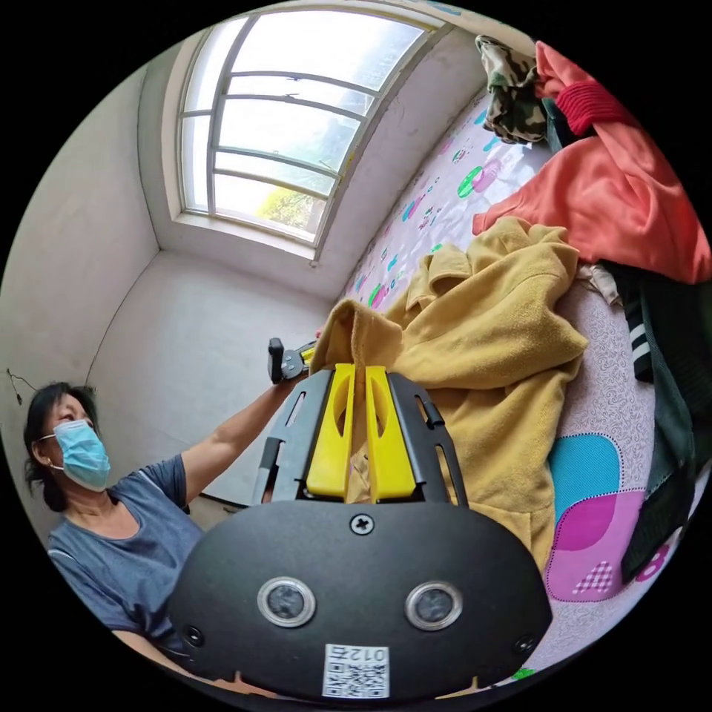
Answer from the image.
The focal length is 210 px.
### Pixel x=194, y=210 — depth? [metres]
The camera is 1.711 m from pixel x=194, y=210.

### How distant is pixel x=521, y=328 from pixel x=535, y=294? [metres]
Roughly 0.045 m.

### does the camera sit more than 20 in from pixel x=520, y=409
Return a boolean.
false

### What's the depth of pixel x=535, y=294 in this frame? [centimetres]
Pixel x=535, y=294 sits about 18.2 cm away.

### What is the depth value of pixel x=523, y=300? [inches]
That's 7.8 in.

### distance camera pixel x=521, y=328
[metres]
0.203 m.

